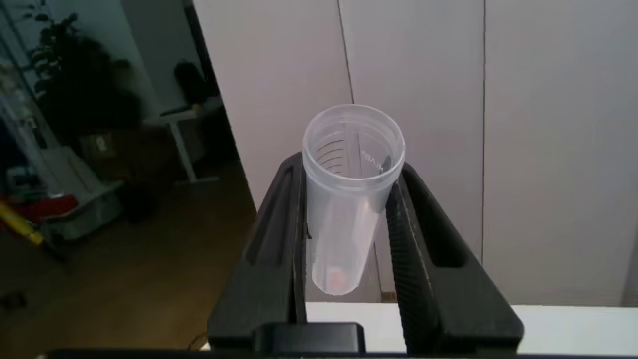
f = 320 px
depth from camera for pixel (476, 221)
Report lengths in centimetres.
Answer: Roughly 115.0 centimetres.
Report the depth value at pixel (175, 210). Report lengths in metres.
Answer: Roughly 2.842 metres.
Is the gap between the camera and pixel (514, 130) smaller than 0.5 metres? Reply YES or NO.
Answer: NO.
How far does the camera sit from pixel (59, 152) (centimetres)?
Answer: Roughly 270.5 centimetres.
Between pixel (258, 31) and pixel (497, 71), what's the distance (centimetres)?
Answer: Roughly 69.0 centimetres.
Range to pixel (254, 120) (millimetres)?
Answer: Roughly 1016 millimetres.
